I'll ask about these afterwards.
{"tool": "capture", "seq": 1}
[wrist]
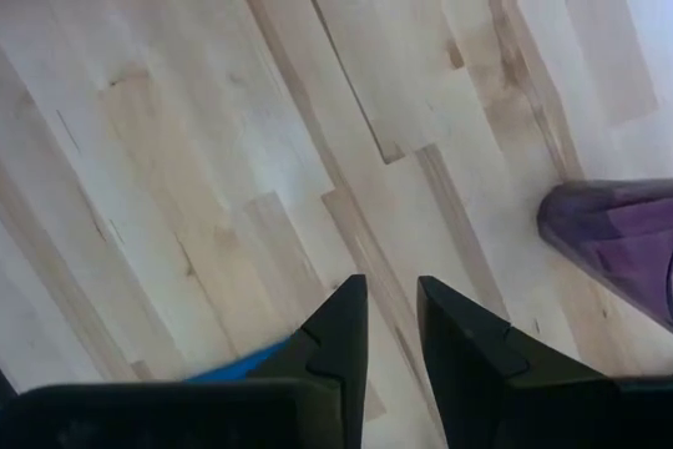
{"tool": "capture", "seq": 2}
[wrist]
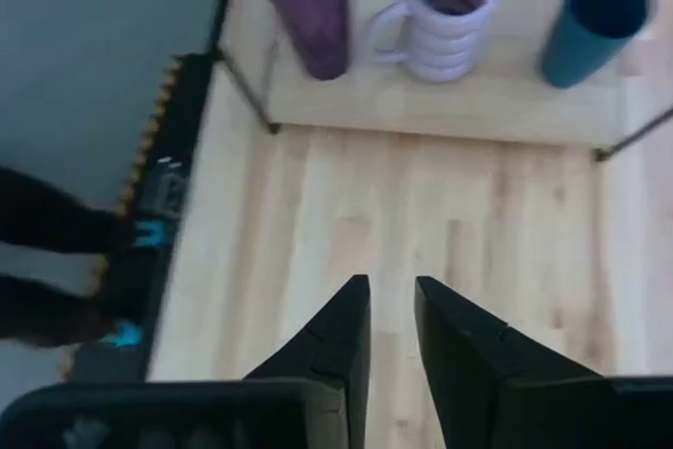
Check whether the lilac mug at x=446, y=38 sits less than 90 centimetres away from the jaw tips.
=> yep
